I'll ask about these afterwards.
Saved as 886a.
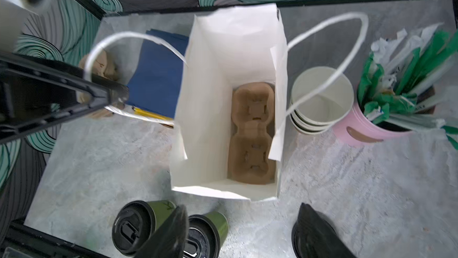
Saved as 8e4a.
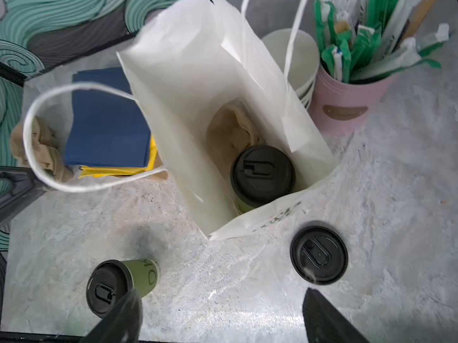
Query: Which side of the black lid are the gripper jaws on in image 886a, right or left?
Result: Right
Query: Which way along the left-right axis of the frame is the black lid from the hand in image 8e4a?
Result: Right
